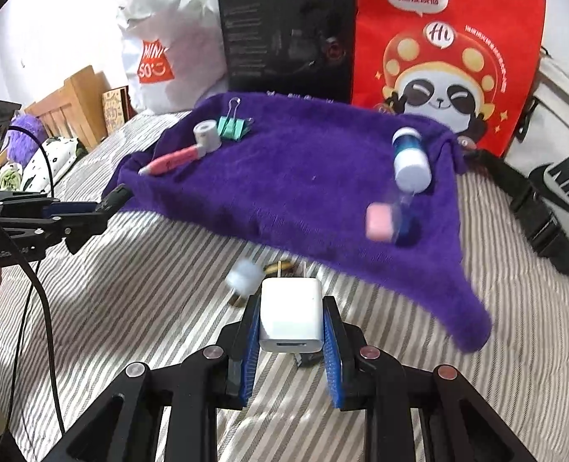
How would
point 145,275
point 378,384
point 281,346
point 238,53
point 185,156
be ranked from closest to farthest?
point 378,384, point 281,346, point 145,275, point 185,156, point 238,53

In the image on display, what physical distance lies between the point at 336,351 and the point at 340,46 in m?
0.347

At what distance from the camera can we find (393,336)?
0.502ft

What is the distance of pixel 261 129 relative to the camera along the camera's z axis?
0.324m

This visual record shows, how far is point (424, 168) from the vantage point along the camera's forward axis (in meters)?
0.207

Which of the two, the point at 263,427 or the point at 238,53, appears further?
the point at 238,53

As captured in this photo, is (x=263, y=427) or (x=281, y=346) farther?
(x=263, y=427)

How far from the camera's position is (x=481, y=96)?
207mm

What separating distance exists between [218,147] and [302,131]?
10.8 centimetres

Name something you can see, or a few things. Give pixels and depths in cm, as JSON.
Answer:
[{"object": "white USB charger", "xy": [289, 314], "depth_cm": 10.2}, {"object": "towel", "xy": [295, 179], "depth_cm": 25.3}]

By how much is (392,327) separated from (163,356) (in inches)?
6.43

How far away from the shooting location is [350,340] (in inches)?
3.30

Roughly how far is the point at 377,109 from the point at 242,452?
0.377m

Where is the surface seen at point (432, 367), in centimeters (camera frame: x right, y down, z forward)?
(9.9, 9.2, 13.4)

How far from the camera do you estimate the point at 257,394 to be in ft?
0.450

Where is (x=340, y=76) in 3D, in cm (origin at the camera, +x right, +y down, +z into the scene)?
(7.5, -21.4, 30.3)

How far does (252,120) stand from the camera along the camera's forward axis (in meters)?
0.338

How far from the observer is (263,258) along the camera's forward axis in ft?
0.664
